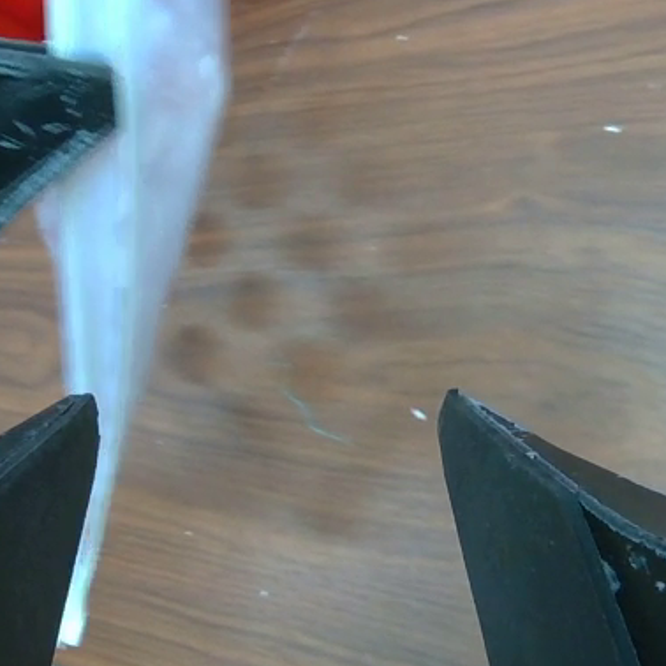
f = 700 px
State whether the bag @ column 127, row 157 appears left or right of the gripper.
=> Left
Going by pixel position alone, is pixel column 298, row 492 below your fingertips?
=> Yes
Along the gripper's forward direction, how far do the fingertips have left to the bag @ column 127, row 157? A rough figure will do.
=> ~0.04m
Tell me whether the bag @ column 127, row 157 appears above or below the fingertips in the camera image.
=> Above
